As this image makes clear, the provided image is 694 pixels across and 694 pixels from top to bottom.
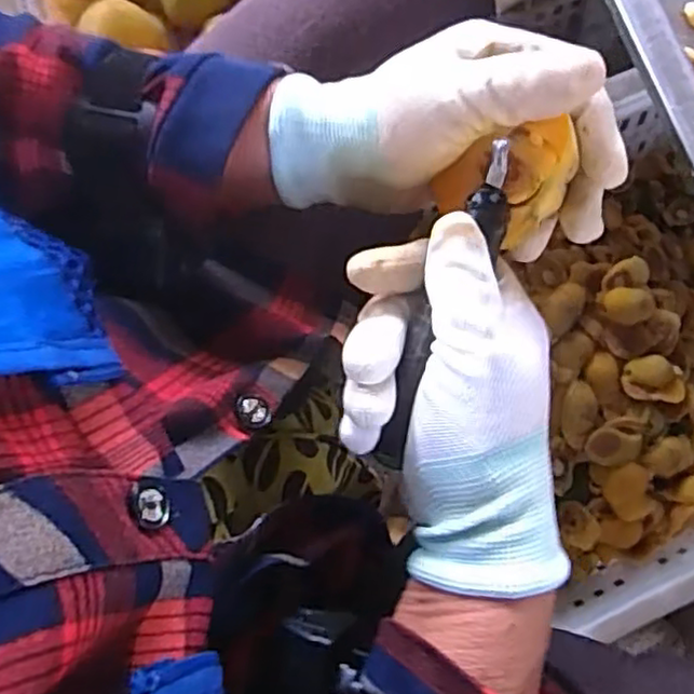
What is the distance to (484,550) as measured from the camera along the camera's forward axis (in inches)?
10.00

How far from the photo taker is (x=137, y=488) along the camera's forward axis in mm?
235

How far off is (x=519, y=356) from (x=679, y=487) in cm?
33.8

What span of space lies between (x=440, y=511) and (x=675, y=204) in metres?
0.498

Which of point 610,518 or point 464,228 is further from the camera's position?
point 610,518

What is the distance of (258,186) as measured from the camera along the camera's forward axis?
32.7 cm

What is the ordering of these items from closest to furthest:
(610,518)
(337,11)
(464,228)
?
1. (464,228)
2. (337,11)
3. (610,518)

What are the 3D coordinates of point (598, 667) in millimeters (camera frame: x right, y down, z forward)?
(121, 152, 333)

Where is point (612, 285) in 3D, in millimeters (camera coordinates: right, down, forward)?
(208, -48, 532)

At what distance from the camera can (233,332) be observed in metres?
0.364

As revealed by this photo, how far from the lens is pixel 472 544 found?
256mm

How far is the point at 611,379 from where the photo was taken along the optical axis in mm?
533

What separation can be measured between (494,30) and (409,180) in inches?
2.78

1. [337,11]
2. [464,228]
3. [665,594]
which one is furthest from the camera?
[665,594]

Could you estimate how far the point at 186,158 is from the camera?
1.008 ft

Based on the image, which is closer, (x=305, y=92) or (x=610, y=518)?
(x=305, y=92)

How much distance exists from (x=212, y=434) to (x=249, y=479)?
0.041m

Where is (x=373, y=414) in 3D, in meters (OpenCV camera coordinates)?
(0.012, 0.024, 0.266)

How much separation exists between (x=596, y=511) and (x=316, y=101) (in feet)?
1.283

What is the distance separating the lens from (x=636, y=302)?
20.72 inches

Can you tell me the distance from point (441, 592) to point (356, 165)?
169 millimetres

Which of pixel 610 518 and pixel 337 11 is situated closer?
pixel 337 11

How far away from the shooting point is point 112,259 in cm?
33.4
